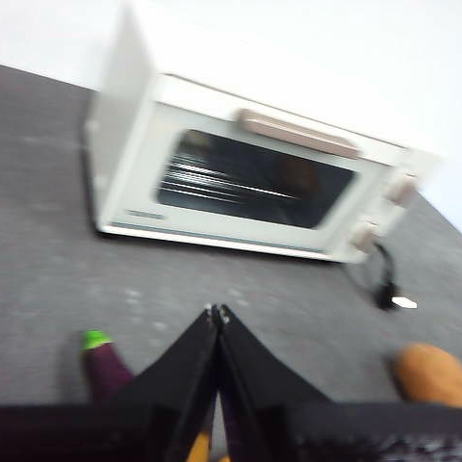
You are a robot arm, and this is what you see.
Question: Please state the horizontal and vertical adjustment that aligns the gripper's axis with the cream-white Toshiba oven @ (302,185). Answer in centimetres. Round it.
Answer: 9 right, 5 down

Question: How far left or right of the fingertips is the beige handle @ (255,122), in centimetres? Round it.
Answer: 3 right

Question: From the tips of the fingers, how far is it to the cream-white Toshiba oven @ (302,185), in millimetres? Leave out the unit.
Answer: 381

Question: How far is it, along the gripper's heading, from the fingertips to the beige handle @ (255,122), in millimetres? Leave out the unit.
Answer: 277

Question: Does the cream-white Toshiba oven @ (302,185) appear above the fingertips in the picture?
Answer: yes

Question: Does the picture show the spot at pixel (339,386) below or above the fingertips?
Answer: below

